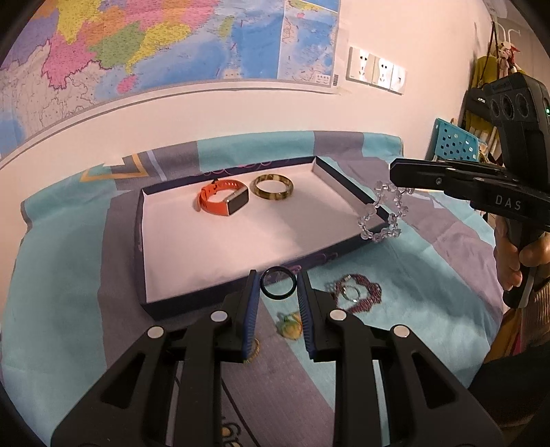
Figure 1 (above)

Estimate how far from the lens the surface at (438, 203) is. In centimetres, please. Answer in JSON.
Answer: {"estimate_cm": 35.6}
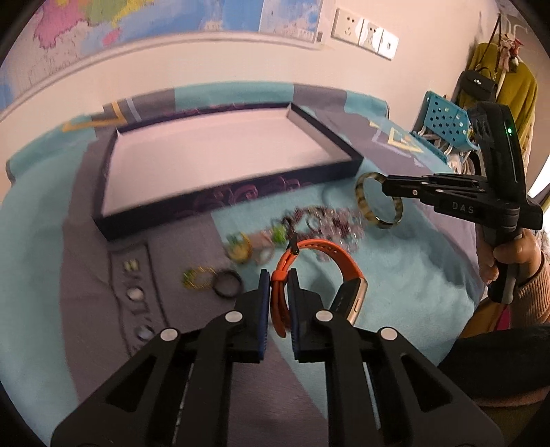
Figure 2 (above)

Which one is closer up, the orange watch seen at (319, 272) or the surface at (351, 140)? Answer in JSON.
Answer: {"estimate": "orange watch seen at (319, 272)"}
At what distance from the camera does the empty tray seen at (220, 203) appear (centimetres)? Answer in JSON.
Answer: {"estimate_cm": 18.4}
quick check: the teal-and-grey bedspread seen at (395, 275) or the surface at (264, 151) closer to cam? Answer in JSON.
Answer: {"estimate": "teal-and-grey bedspread seen at (395, 275)"}
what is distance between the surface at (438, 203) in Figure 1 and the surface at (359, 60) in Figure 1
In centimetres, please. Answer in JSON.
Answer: {"estimate_cm": 37.5}
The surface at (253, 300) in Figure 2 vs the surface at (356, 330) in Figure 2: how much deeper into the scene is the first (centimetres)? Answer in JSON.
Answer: {"estimate_cm": 2.3}
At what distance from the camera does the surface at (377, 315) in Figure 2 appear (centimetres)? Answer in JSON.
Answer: {"estimate_cm": 14.4}
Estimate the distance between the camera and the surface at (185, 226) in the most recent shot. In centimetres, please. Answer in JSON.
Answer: {"estimate_cm": 17.2}
